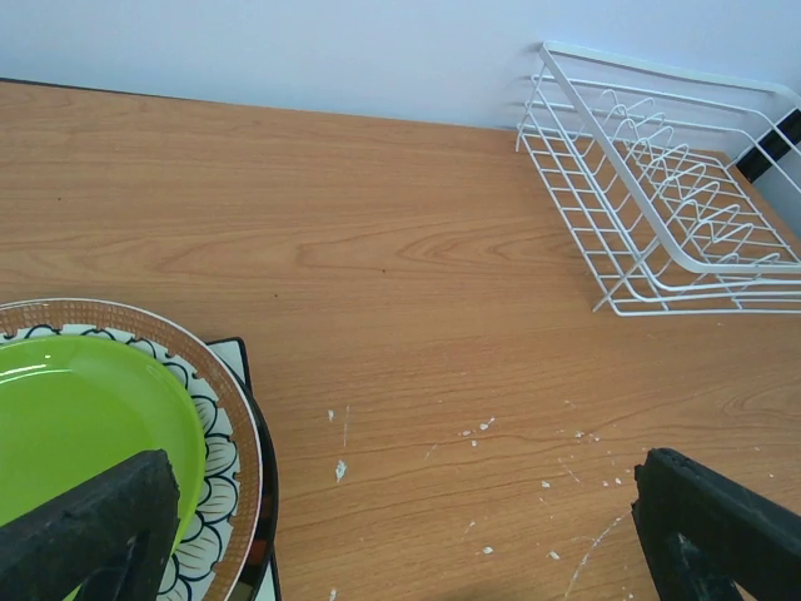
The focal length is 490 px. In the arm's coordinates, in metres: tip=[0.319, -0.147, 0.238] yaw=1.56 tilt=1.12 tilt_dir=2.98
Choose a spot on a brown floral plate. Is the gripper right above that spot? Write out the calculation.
Brown floral plate: pixel (223, 432)
Spot straight below the gripper: below the picture
Offset right in the picture ≈ -0.048 m
Offset up in the picture ≈ 0.076 m
Picture right, in the arm's axes = (cos(yaw), sin(yaw)) = (cos(1.56), sin(1.56)) = (0.011, 1.000)
Picture up, in the arm's axes = (-sin(yaw), cos(yaw)) = (-1.000, 0.011)
Move = offset right · picture right + offset up · picture up = -0.048 · (0.011, 1.000) + 0.076 · (-1.000, 0.011) = (-0.077, -0.047) m
Target = tip + move = (0.319, -0.147) + (-0.077, -0.047) = (0.242, -0.194) m
Length of the move = √((-0.077)² + (-0.047)²) = 0.090 m
Lined up (within 0.02 m)? 0.090 ≥ 0.02, so no
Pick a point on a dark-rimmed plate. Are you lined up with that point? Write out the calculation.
Dark-rimmed plate: pixel (267, 513)
Spot straight below the gripper: below the picture
Offset right in the picture ≈ -0.017 m
Offset up in the picture ≈ 0.039 m
Picture right, in the arm's axes = (cos(yaw), sin(yaw)) = (cos(1.56), sin(1.56)) = (0.011, 1.000)
Picture up, in the arm's axes = (-sin(yaw), cos(yaw)) = (-1.000, 0.011)
Move = offset right · picture right + offset up · picture up = -0.017 · (0.011, 1.000) + 0.039 · (-1.000, 0.011) = (-0.039, -0.017) m
Target = tip + move = (0.319, -0.147) + (-0.039, -0.017) = (0.280, -0.164) m
Length of the move = √((-0.039)² + (-0.017)²) = 0.043 m
Lined up (within 0.02 m)? 0.043 ≥ 0.02, so no
